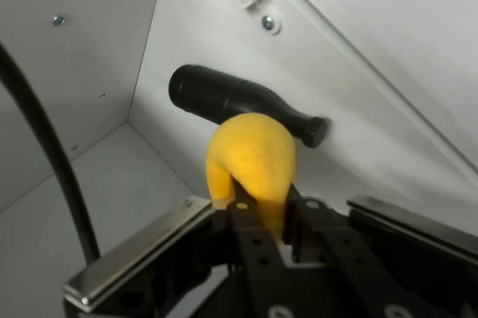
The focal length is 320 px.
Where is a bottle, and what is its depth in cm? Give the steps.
Location: (213, 92)
Edge pixels: (169, 82), (328, 132)
Span in pixels = √((328 − 169)² + (132 − 82)²) = 167 px
Physical span ≈ 11.5 cm
Depth = focal length × physical span / span in pixels = 320 × 11.5 / 167 = 22.0 cm
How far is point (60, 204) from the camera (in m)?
0.346
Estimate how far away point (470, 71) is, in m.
0.140
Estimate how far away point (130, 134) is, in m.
0.396
